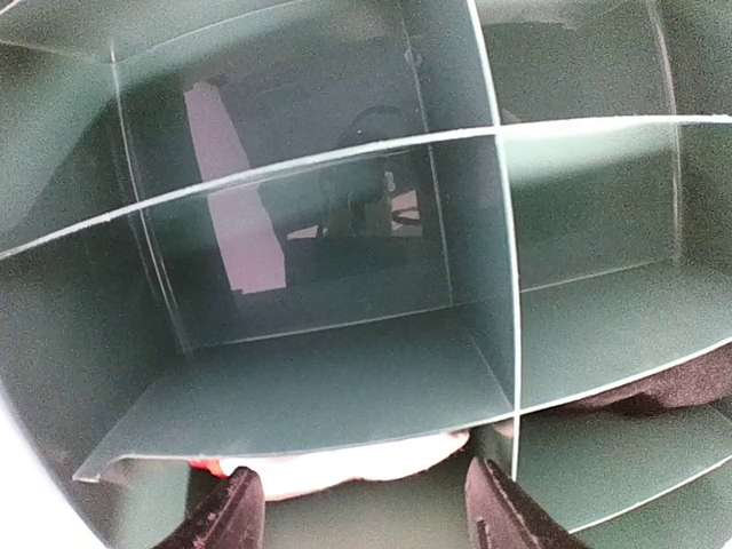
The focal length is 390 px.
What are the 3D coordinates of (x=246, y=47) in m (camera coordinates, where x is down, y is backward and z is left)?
(-0.080, -0.118, 0.038)

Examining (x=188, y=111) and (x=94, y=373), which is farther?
(x=188, y=111)

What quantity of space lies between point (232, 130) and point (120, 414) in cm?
10.5

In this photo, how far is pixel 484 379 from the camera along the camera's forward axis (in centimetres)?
9.9

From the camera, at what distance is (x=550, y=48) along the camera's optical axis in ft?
0.38

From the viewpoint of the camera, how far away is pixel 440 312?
5.56 inches

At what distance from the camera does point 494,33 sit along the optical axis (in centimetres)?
11.6

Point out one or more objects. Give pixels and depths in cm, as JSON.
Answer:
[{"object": "green divided tray", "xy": [344, 390], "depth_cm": 10.8}, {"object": "red sock", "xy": [344, 467], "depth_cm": 11.7}]

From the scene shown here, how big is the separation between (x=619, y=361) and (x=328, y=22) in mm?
141

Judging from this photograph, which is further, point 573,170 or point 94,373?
point 573,170

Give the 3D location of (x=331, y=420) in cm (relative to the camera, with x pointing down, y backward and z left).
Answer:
(3.7, -9.7, 0.6)

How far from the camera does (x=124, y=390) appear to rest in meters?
0.11

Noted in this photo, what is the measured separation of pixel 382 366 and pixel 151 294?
93mm

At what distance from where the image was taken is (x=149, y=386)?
127 mm

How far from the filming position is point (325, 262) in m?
0.14

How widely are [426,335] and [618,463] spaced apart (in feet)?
0.30

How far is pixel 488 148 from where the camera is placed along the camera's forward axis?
0.07 m
